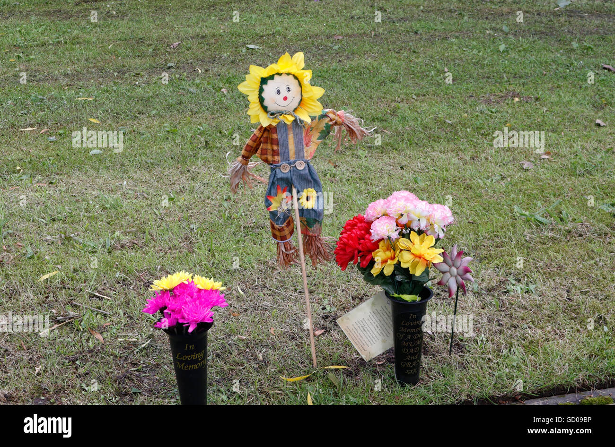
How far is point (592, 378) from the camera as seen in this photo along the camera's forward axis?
8.97 ft

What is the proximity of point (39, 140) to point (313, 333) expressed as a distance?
4.16m

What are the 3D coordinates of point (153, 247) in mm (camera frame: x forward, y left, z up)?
(3988, 1124, -178)

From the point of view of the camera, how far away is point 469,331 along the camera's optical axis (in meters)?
3.12

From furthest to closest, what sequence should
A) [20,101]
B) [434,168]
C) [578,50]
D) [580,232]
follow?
[578,50] > [20,101] > [434,168] > [580,232]

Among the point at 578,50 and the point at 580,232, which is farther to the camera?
the point at 578,50

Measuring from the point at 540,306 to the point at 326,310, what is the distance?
50.9 inches

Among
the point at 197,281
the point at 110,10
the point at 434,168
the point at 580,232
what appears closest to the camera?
the point at 197,281

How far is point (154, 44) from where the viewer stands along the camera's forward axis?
26.8ft

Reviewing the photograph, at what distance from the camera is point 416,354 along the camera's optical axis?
8.80 feet

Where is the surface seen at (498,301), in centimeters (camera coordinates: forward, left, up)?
(335, -118, -48)

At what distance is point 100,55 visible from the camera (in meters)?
7.89

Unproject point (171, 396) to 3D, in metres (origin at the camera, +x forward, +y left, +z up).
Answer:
(2.74, 0.68, -0.87)

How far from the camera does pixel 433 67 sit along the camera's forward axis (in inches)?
289

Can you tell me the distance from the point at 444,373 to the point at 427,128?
356 cm

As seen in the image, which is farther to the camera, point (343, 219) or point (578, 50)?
point (578, 50)

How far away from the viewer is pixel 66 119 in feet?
20.3

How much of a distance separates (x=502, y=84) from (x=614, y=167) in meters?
2.35

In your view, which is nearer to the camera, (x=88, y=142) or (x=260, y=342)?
(x=260, y=342)

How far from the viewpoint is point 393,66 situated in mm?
7383

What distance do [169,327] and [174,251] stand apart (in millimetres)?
1756

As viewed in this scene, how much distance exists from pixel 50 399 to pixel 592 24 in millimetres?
9496

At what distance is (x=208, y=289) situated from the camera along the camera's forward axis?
240 cm
